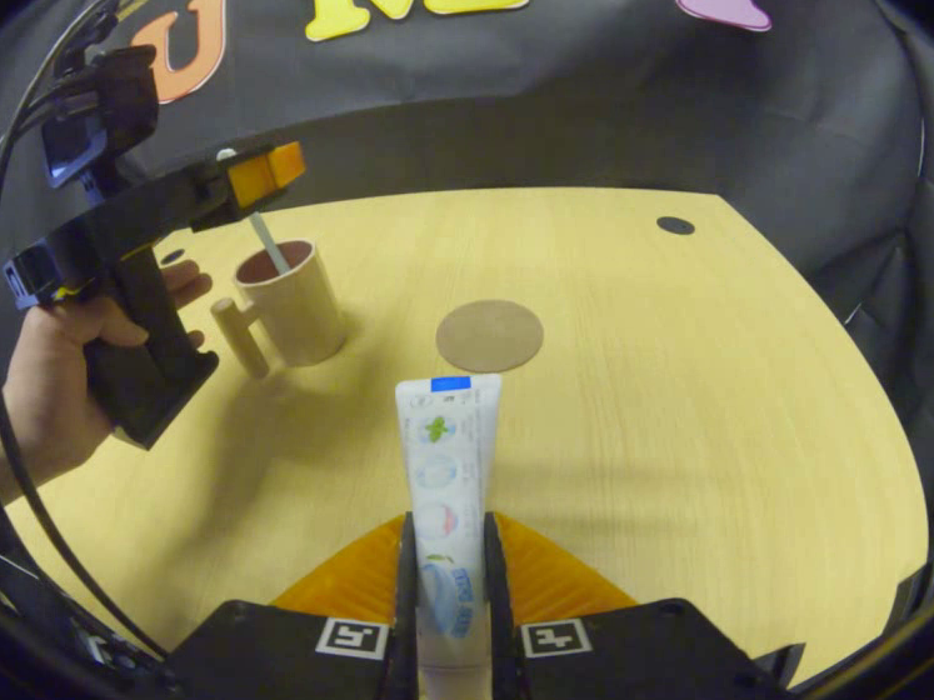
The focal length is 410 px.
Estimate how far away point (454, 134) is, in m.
0.534
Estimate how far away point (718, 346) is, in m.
0.301
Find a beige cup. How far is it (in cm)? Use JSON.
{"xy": [290, 306], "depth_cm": 30.1}
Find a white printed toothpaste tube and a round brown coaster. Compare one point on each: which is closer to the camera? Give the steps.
White printed toothpaste tube: at (446, 404), depth ≈ 14.0 cm
Round brown coaster: at (490, 331), depth ≈ 35.3 cm
Depths: 14.0 < 35.3
Closer: white printed toothpaste tube
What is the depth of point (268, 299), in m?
0.288
